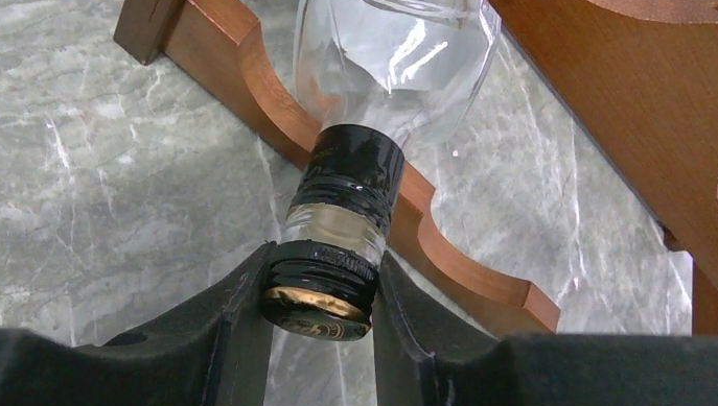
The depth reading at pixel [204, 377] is 71mm.
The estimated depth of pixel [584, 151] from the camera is 373mm.
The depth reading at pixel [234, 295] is 99mm.
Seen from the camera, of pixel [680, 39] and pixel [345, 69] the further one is pixel [345, 69].
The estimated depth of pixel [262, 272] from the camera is 121mm.
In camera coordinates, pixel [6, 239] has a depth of 134mm.
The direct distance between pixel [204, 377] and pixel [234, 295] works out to 29mm.
